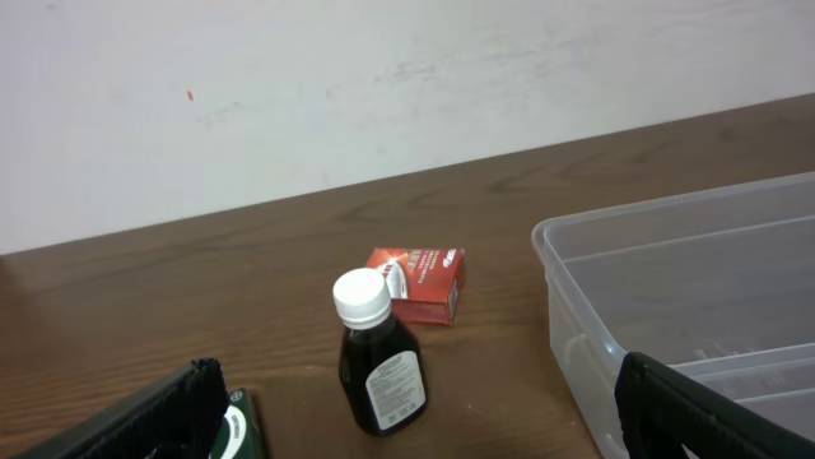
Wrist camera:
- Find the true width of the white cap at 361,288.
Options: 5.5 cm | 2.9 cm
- 2.9 cm
